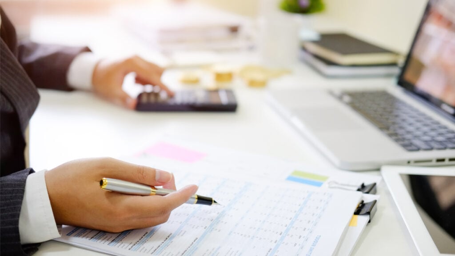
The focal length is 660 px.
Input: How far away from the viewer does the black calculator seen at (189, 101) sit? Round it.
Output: roughly 42 inches
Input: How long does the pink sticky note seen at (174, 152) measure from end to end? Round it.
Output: roughly 3 inches
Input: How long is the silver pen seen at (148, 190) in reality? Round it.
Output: roughly 5 inches
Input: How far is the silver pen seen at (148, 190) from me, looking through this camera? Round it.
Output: roughly 29 inches
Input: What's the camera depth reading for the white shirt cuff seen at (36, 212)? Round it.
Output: roughly 29 inches
